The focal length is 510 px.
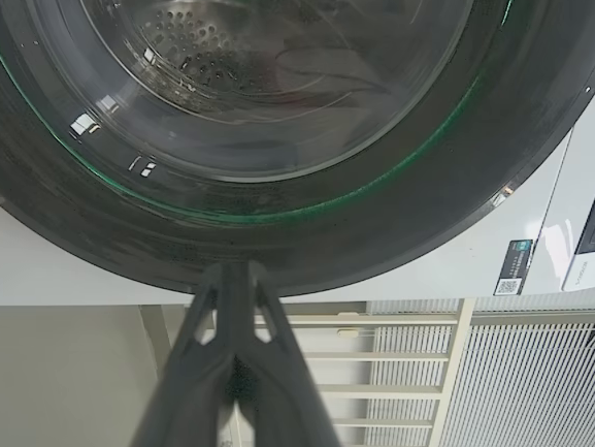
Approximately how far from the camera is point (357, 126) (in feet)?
1.395

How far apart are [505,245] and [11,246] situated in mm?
499

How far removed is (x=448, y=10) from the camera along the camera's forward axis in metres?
0.389

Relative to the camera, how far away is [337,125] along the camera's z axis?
430 millimetres

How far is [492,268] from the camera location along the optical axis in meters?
0.523

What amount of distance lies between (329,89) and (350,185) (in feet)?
0.274

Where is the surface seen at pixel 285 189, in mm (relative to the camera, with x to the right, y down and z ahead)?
(-10, -29, 426)

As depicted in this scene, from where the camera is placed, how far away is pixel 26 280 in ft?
1.671

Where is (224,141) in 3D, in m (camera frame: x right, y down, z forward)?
(-0.064, -0.073, 0.443)

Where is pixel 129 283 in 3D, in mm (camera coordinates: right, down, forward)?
(-177, 64, 513)

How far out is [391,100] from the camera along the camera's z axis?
41.8 cm

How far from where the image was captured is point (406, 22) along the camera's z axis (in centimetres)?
40.3

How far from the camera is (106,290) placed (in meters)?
0.518

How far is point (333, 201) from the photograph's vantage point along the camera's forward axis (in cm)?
42.6
